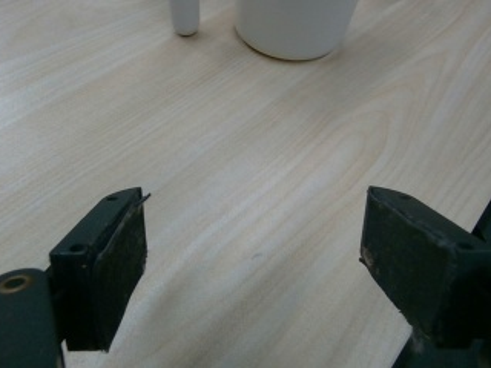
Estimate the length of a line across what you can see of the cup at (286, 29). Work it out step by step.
True size ≈ 6.4 cm
Edges: (237, 29), (346, 29)
Apparent size = 346 - 237 = 109 px
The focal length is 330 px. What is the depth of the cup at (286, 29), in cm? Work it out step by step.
Depth = focal length · true size / apparent size = 330 · 6.4 / 109 = 19.4 cm
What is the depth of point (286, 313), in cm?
12.2
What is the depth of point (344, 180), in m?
0.16
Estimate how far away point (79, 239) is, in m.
0.07
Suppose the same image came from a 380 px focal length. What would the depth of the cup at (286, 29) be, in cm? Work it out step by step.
Depth = focal length · true size / apparent size = 380 · 6.4 / 109 = 22.3 cm
